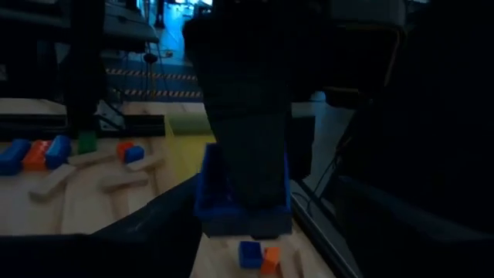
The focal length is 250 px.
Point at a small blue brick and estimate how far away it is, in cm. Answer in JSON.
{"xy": [249, 247], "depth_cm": 38.6}
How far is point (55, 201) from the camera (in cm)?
40.5
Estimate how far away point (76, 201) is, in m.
0.414
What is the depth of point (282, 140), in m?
0.087
